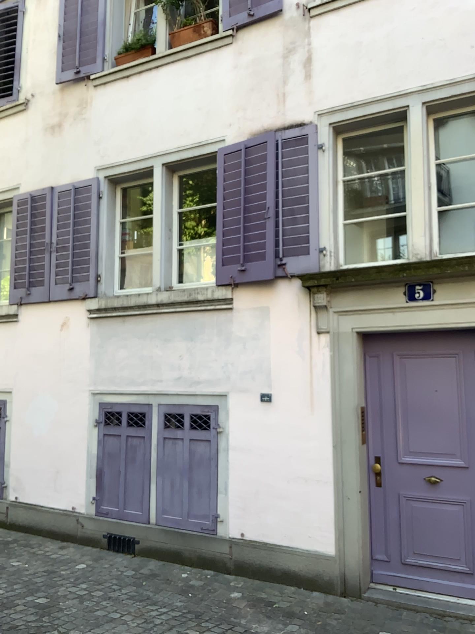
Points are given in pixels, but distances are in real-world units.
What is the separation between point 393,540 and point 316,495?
70cm

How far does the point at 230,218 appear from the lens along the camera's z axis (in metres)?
4.93

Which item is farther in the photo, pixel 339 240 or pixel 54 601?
pixel 339 240

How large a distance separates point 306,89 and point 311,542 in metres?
3.95

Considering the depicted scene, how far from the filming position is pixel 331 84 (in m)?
4.72

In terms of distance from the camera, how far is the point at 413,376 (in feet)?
14.3

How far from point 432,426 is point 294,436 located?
1.13 m

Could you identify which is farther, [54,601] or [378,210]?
[378,210]

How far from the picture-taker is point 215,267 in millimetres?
4988

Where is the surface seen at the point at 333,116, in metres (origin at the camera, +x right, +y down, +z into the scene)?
(0.84, -1.76, 4.70)

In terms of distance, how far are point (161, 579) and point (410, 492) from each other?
2.24 metres

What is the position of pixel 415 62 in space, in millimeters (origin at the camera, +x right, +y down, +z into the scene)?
(1462, -2088, 4387)

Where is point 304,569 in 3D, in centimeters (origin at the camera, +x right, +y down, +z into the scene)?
(54, 209, 438)

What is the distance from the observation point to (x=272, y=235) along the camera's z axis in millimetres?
4785

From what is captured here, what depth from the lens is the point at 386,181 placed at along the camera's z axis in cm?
458

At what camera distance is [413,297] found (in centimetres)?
423

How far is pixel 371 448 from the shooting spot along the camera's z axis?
4.43 m

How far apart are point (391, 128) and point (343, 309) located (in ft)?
5.28

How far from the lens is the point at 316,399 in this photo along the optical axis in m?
4.47

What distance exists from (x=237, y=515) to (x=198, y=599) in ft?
2.67
